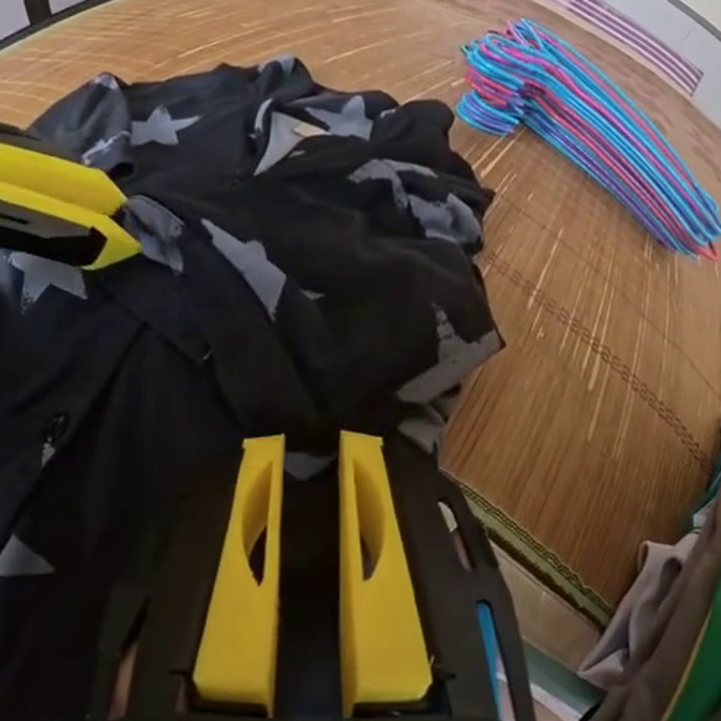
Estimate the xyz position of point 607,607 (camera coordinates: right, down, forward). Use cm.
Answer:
(18.5, 16.4, 23.0)

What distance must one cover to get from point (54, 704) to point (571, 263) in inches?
20.06

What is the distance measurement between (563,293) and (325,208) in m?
0.219

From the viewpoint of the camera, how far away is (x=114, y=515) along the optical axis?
17.6cm

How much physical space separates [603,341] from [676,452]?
122mm

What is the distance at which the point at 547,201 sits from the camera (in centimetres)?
42.0

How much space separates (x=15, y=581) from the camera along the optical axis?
0.141 m

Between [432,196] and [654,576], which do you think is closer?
[654,576]

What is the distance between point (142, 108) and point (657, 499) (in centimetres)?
59.3

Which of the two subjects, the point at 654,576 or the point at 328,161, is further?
the point at 328,161

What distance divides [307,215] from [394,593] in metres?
0.255

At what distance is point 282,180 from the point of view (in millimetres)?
301

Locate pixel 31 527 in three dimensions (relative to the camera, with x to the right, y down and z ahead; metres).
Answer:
(-0.174, 0.080, 0.159)

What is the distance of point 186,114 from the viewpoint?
35.1 centimetres

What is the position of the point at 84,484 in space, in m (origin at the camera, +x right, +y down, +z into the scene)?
(-0.147, 0.061, 0.179)

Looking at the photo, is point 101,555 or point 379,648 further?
point 101,555

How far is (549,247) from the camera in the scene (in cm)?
37.6

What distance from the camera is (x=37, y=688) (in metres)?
0.114

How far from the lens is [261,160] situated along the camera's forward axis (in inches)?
12.47

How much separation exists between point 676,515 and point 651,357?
149mm

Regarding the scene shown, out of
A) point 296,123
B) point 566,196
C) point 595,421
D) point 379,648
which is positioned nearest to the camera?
point 379,648

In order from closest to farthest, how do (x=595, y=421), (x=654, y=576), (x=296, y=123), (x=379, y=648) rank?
(x=379, y=648), (x=654, y=576), (x=595, y=421), (x=296, y=123)

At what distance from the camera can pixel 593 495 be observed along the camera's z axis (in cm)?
26.4
